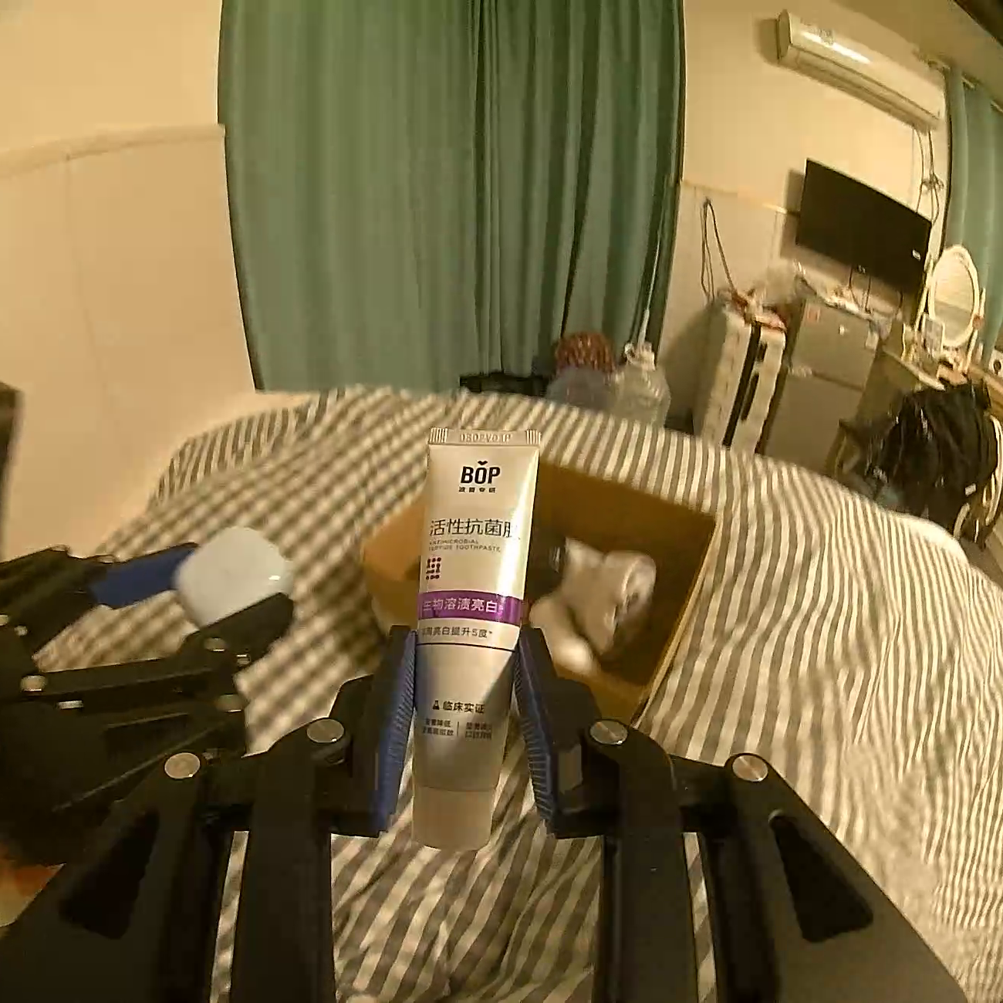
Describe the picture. A gripper holds a white tube above a striped bed with an open cardboard box on it, while a second gripper at the left holds a white rounded object in a room with green curtains.
Can you tell me whether the case near (231, 575) or the white BOP toothpaste tube near (478, 585) is closer to the camera? white BOP toothpaste tube
In this image, is the white BOP toothpaste tube near (478, 585) narrower than 14 mm? no
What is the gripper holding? A tube of toothpaste.
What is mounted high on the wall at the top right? It is a white air conditioner.
